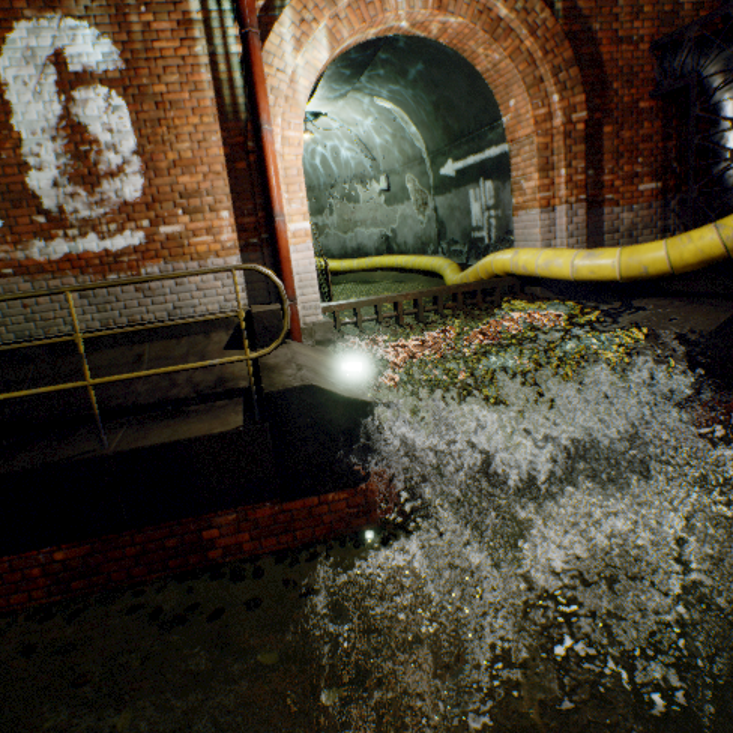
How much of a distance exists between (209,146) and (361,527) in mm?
4539

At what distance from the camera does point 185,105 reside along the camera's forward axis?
17.2ft

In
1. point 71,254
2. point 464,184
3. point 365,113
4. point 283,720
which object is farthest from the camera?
point 365,113

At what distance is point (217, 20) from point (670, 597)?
8.20 metres

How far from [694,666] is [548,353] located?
13.0 feet

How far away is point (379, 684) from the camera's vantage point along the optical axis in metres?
5.01

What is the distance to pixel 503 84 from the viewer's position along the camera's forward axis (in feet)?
21.3

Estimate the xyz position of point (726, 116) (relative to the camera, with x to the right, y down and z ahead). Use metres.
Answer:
(4.29, -3.02, 5.84)

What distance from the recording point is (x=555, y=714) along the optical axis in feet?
19.6

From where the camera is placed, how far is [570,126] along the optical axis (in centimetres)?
636

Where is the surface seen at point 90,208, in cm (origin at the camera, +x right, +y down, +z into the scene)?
(-320, -185, 525)

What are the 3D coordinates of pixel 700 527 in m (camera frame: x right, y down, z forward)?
(3.58, 1.71, 5.58)

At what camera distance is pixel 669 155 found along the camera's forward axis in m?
6.94

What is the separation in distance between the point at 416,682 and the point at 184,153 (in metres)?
6.25

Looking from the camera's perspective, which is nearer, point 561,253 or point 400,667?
point 400,667

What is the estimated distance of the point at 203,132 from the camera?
5.35 m

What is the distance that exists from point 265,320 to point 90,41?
3.60m

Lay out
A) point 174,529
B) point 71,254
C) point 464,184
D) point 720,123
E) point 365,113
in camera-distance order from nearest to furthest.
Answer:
point 174,529, point 71,254, point 720,123, point 464,184, point 365,113

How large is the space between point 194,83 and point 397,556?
18.2 feet

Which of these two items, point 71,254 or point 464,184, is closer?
point 71,254

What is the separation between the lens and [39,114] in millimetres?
4891

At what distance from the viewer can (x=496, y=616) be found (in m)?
5.43

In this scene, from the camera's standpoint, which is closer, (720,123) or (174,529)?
(174,529)
